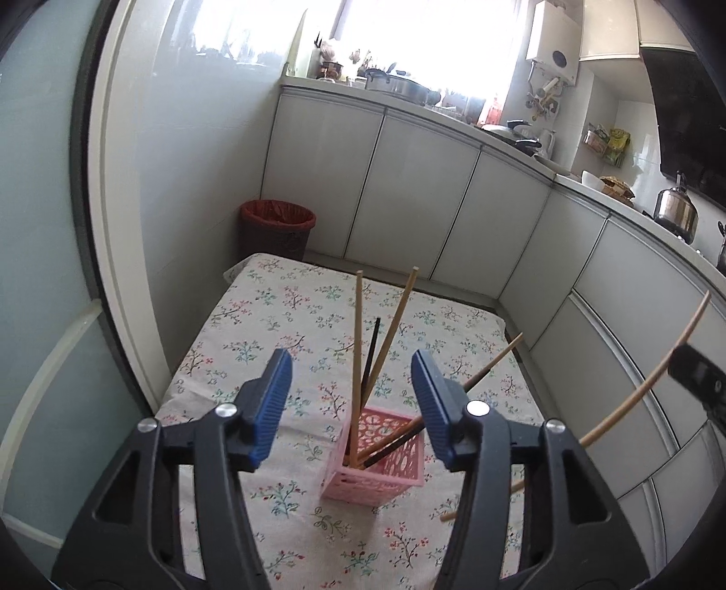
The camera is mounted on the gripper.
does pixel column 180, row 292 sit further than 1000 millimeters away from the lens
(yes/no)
No.
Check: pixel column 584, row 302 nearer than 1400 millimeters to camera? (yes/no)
Yes.
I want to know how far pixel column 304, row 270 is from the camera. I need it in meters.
0.575 meters.
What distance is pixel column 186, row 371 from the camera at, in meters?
0.311 meters.
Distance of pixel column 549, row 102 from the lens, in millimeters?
1108 millimeters.
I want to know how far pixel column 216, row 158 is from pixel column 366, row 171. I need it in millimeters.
571 millimeters.
